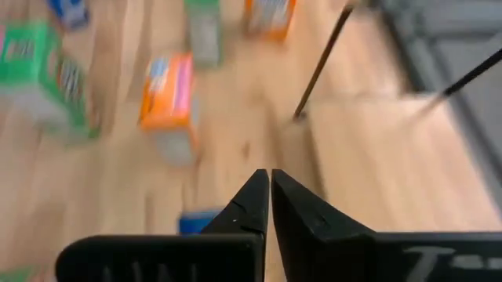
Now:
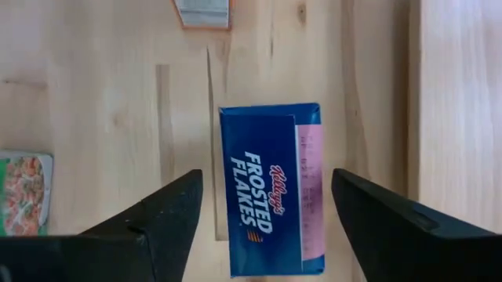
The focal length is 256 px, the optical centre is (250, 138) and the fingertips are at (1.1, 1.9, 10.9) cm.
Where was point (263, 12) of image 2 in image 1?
[220, 155]
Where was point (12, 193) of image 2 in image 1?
out of view
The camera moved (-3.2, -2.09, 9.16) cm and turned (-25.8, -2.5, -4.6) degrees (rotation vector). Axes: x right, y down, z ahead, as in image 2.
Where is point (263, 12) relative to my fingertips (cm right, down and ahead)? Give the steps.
In image 1: (220, 155)
Lens distortion: small
Without the rotation = (220, 155) rotated by (25.8, 2.5, 4.6) degrees = (233, 33)
Shift in x = 233 - 263 = -30 px
Pixels from centre = 233 - 250 = -17 px
Depth = (focal length × move right - pixels from centre × move ahead) / shift = (256 × (-3.2) - (-17) × 9.16) / (-30) = (-819.2 - (-155.72)) / (-30) = -663.48 / (-30) = 22.1 cm
Right of the camera = (x - centre x) × depth / focal length = (263 - 250) × 22.1 / 256 = 1.1 cm
Down from the camera = (y - centre y) × depth / focal length = (12 - 138) × 22.1 / 256 = -10.9 cm
From the fingertips = (right, down, depth) - fingertips = (1.1, -10.9, 22.1) - (1.1, 1.9, 10.9) = (0.0, -12.8, 11.2) cm
Between the fingers? no
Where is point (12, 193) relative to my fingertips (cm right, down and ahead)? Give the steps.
In image 1: out of view, so can't triangulate
Depth by eye ≈ 17.2 cm
Right of the camera ≈ -16.2 cm
Down from the camera ≈ 3.8 cm
From the fingertips = (right, down, depth) - fingertips = (-16.2, 3.8, 17.2) - (1.1, 1.9, 10.9) = (-17.3, 1.9, 6.3) cm
Between the fingers? no
